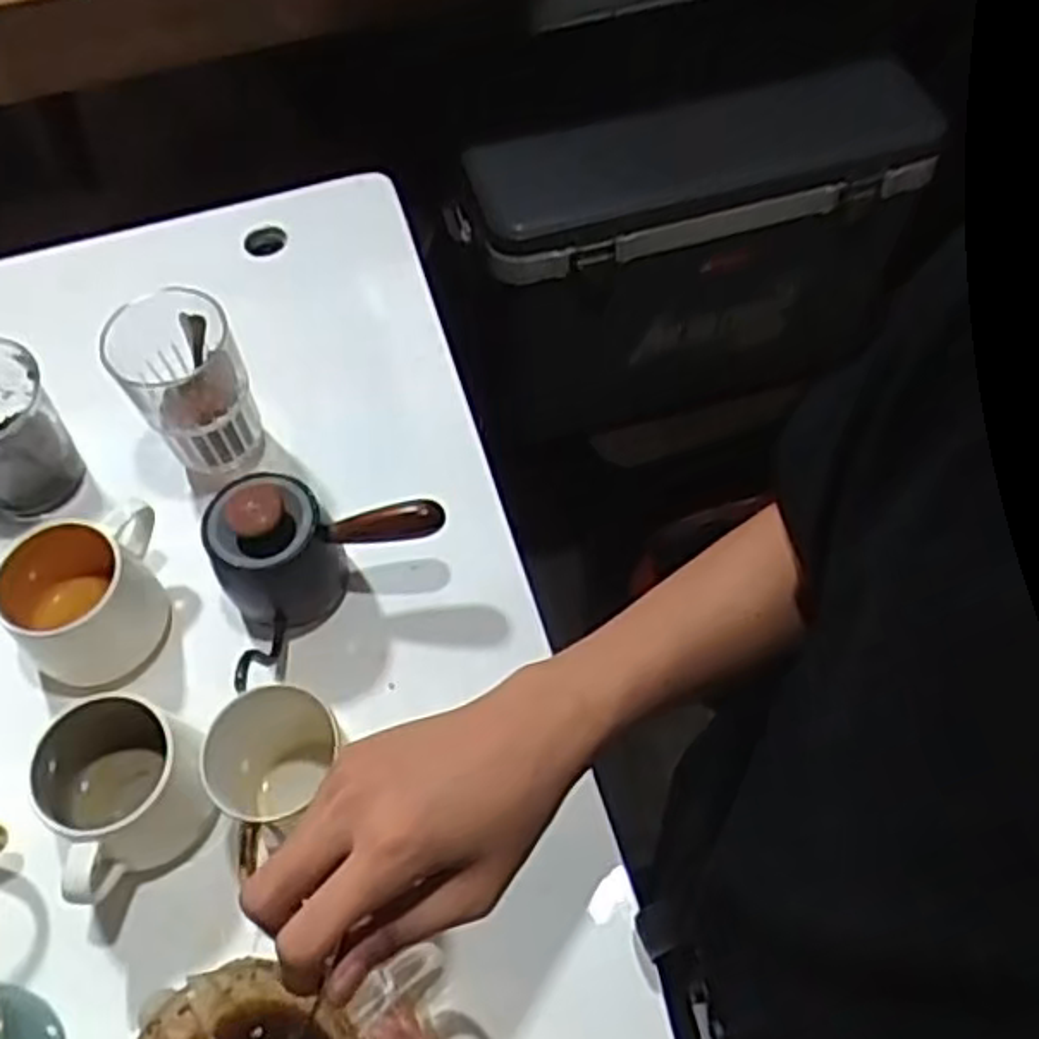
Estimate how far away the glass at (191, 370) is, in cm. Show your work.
Opposite edges: (146, 294), (217, 477)
Actual span ≈ 13.0 cm
Apparent span = √((217 − 146)² + (477 − 294)²) = 196 px
Focal length ≈ 980 px
Distance = focal length × actual span ÷ apparent span = 980 × 13.0 ÷ 196 = 65.0 cm
